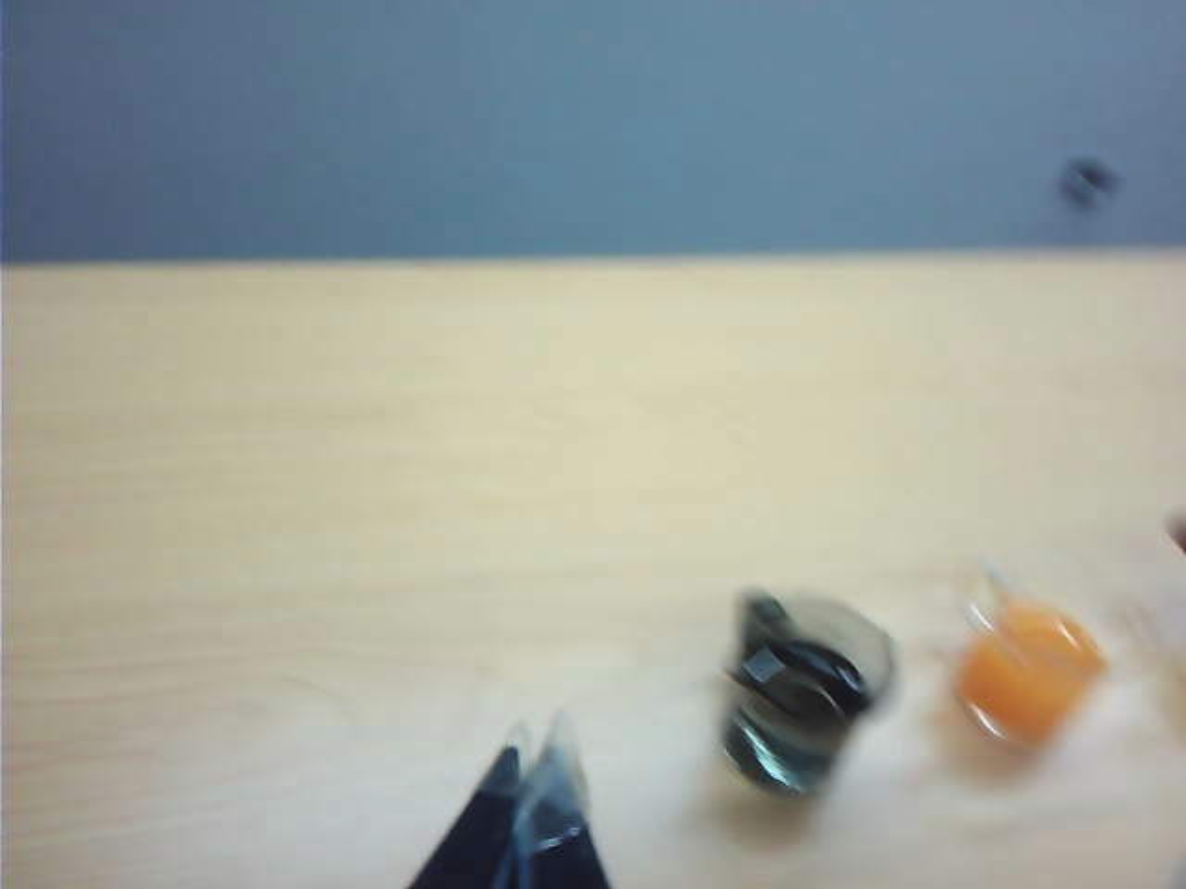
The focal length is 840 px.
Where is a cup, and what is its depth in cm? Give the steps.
Pixel: (812, 667)
Edge pixels: (734, 683), (869, 707)
Size in the image = sqrt((869 - 734)^2 + (707 - 683)^2) = 137 px
Physical size: about 4.9 cm
Depth = focal length * physical size / size in the image = 840 * 4.9 / 137 = 30.0 cm
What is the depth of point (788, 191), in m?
1.633
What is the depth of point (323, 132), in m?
1.283
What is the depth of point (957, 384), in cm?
57.7
